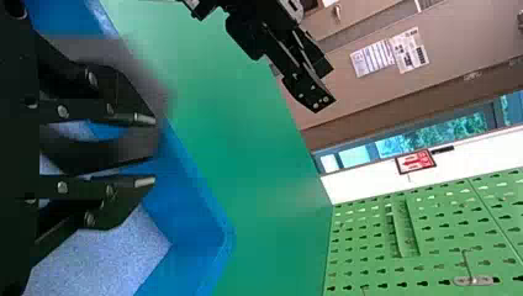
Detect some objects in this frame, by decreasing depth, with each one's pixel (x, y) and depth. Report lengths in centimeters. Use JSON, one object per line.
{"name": "red sign", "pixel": [420, 160], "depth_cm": 135.1}
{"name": "green pegboard", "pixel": [412, 242], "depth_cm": 81.5}
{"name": "blue plastic bin", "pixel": [180, 204], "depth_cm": 33.6}

